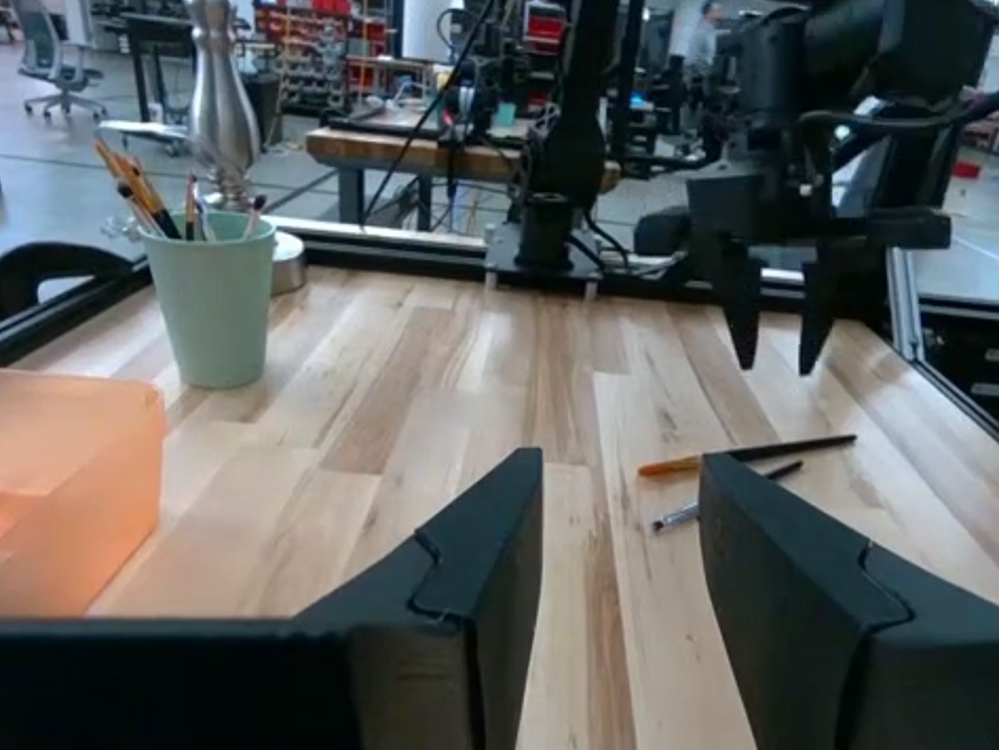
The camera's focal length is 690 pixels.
> Panning which way, left or right, would bring the green cup through the centre of the view before it exits?
Left.
> Would the green cup survive a crop that discards the left half of the image?
No.
